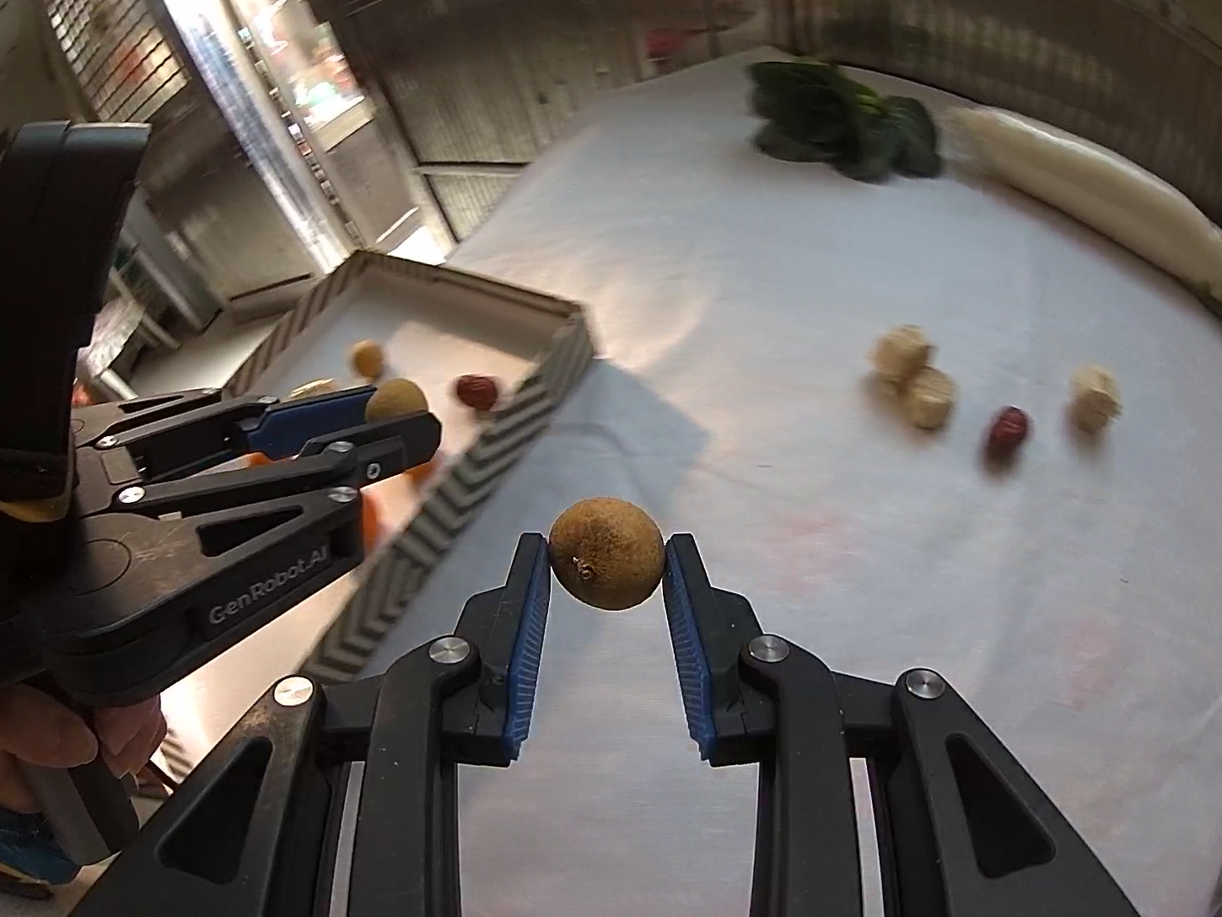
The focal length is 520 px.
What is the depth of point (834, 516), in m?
0.199
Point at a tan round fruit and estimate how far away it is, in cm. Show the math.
Pixel: (608, 557)
Opposite edges: (606, 498), (606, 609)
Span in the image = 609 - 498 = 111 px
True span: about 2.5 cm
Distance from the camera = focal length * true span / span in the image = 520 * 2.5 / 111 = 11.7 cm
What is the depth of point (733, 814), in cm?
14.2
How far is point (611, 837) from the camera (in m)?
0.146
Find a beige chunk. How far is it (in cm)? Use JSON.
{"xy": [931, 393], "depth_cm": 20.0}
